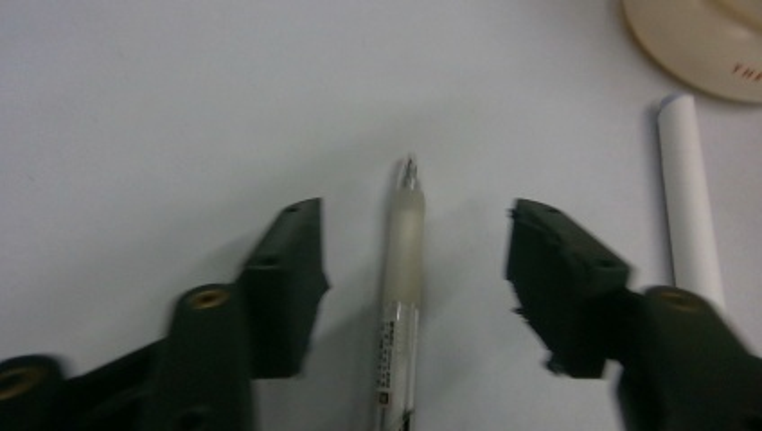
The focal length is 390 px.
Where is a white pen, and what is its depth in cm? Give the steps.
Location: (403, 270)
Edge pixels: (384, 293), (420, 295)
Size in pixels = √((420 - 384)² + (295 - 293)²) = 36 px
True size ≈ 1.1 cm
Depth = focal length · true size / size in pixels = 390 · 1.1 / 36 = 11.9 cm
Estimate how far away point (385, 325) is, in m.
0.119
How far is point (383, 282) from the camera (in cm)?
12.7
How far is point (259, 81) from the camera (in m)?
0.155
